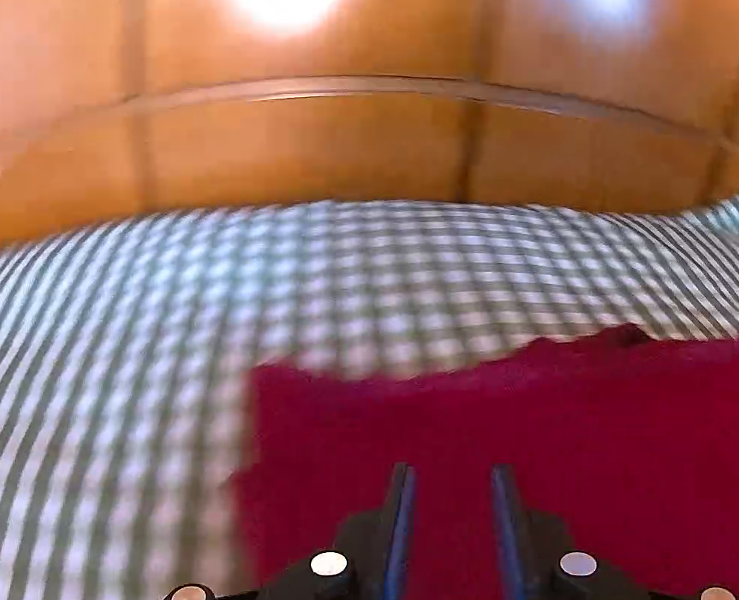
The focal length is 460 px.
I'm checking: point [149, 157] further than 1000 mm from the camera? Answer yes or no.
no
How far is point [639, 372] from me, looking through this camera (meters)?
The depth is 0.259 m.
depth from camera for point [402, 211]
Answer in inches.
19.1 in.
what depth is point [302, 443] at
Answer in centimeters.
Maybe 24.0 cm.
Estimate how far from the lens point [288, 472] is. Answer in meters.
0.226 m, roughly.
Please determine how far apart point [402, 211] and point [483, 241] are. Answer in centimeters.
Straight line: 9.5 cm.
